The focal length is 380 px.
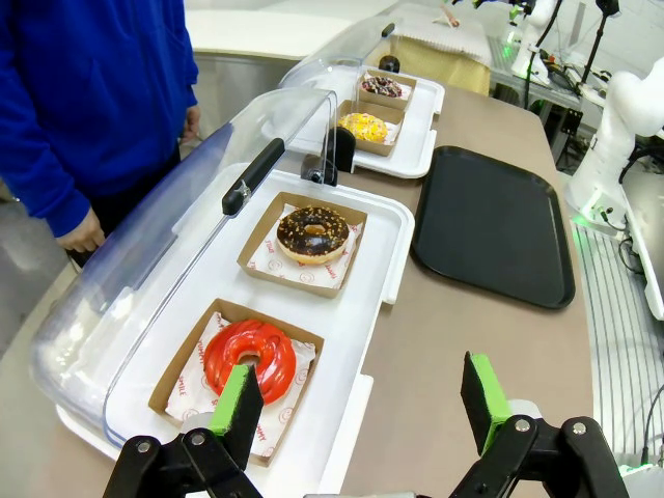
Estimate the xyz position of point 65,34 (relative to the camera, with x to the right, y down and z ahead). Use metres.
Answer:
(-0.369, -0.305, 0.360)

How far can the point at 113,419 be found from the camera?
0.321 m

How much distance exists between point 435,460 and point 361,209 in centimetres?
35.6

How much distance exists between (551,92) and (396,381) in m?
1.567

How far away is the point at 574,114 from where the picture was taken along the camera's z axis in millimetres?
1473

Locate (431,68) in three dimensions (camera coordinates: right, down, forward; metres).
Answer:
(0.449, -0.842, 1.524)

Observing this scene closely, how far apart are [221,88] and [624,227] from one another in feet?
5.427

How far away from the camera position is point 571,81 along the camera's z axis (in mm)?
1436

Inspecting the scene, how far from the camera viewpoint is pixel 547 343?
43.2 cm

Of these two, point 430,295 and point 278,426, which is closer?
point 278,426

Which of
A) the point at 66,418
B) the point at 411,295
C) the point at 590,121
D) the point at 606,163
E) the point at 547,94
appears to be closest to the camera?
the point at 66,418

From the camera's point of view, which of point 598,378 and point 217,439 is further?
point 598,378

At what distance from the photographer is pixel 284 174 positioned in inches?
22.85

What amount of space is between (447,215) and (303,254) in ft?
0.842

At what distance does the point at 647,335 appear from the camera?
0.611 m

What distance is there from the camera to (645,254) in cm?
69.1

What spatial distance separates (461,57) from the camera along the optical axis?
1.434 m
